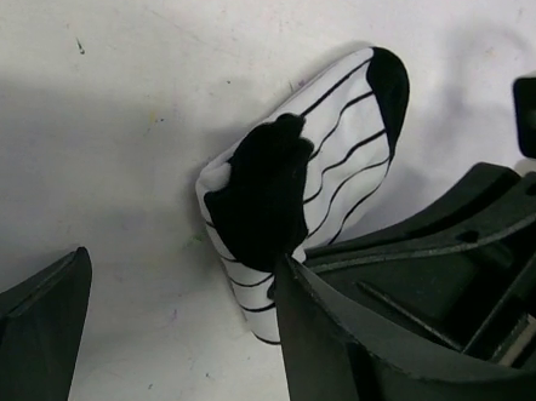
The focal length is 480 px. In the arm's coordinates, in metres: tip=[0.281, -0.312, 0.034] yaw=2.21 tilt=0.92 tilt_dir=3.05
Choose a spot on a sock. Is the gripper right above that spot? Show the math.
Sock: pixel (280, 195)
Going straight down, the gripper lands at: (139, 245)
Error right in the picture: about 0.040 m
Error up in the picture: about 0.018 m
Picture right, in the arm's axes = (cos(yaw), sin(yaw)) = (cos(2.21), sin(2.21)) = (-0.597, 0.803)
Picture up, in the arm's axes = (-sin(yaw), cos(yaw)) = (-0.803, -0.597)
Move = error right * picture right + error up * picture up = 0.040 * (-0.597, 0.803) + 0.018 * (-0.803, -0.597) = (-0.038, 0.021) m
Target = tip + move = (0.281, -0.312) + (-0.038, 0.021) = (0.243, -0.291) m
Length of the move = sqrt((-0.038)^2 + 0.021^2) = 0.043 m
Lined up (within 0.02 m)? 0.043 >= 0.02, so no
